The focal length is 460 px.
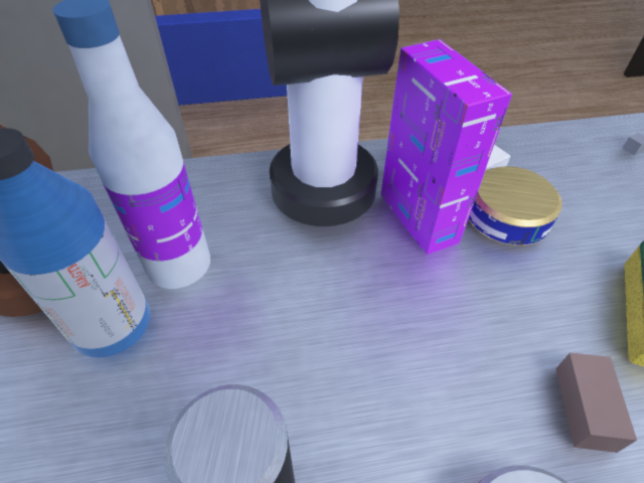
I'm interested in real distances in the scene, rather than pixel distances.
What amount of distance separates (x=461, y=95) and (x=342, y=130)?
0.374 ft

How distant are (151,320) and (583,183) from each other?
468 mm

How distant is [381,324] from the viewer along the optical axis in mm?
387

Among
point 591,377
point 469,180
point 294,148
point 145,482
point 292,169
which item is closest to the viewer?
point 145,482

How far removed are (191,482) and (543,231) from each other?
0.376 meters

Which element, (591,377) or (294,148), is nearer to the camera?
(591,377)

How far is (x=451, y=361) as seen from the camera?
36.5 centimetres

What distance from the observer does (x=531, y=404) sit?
34.2 cm

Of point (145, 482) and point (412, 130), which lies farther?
point (412, 130)

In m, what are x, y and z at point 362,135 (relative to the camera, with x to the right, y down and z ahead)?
(0.174, -0.454, 1.954)

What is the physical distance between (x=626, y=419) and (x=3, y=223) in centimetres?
41.3

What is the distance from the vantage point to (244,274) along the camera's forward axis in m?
0.421

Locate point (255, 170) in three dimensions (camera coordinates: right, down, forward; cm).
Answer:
(-7.6, -8.0, 51.8)

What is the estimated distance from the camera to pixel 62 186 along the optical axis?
279mm

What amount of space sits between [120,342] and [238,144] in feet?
5.360

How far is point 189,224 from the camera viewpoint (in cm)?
37.2

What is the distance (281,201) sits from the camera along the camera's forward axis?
0.457 meters

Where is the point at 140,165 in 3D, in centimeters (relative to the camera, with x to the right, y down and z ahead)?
(-12.2, -5.1, 30.8)

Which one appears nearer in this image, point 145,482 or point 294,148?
point 145,482

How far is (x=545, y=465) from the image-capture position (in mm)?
314

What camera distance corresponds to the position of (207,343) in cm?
37.5

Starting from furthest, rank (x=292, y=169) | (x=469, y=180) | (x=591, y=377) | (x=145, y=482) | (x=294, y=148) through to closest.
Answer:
(x=292, y=169) > (x=294, y=148) > (x=469, y=180) > (x=591, y=377) > (x=145, y=482)

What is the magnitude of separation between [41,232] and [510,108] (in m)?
2.181
